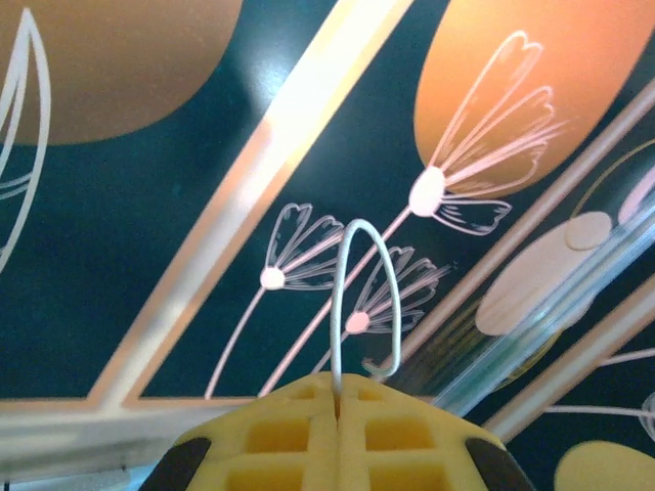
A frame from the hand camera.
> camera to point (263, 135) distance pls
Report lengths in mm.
260 mm.
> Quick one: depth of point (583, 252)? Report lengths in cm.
62.8 cm.
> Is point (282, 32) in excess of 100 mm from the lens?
Yes.
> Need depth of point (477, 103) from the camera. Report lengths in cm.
32.7 cm.
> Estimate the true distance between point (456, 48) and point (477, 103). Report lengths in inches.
2.3 in.
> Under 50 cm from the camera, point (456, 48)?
Yes.
